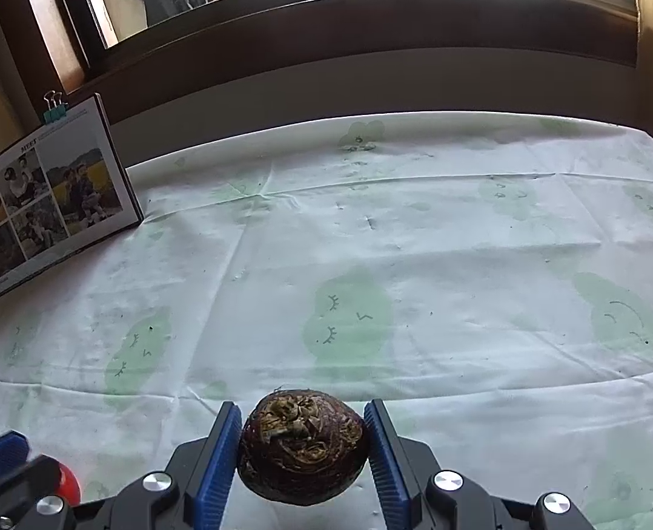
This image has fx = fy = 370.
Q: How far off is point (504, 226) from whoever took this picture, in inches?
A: Approx. 8.7 inches.
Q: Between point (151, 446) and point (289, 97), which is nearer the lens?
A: Point (151, 446).
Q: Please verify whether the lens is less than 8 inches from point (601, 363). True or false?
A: True.
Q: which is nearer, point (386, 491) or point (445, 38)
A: Point (386, 491).
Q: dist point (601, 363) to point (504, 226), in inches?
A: Approx. 4.4 inches.
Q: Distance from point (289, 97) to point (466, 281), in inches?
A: Approx. 21.3 inches.
